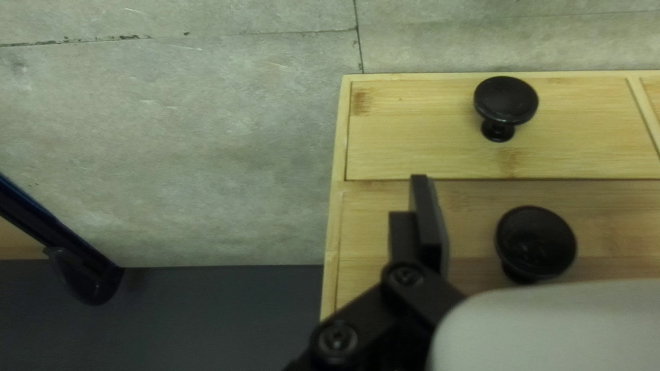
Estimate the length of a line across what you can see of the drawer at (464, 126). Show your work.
Actual size ≈ 15.6 cm
Edge pixels: (347, 127), (645, 126)
Apparent size = √((645 - 347)² + (127 - 126)²) = 298 px
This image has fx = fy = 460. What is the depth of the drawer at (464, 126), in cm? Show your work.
Distance from the camera = focal length × actual size / apparent size = 460 × 15.6 / 298 = 24.1 cm
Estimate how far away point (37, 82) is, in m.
0.29
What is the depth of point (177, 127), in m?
0.32
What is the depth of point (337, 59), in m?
0.27
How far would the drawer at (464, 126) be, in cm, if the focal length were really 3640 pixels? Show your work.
Distance from the camera = focal length × actual size / apparent size = 3640 × 15.6 / 298 = 190.6 cm
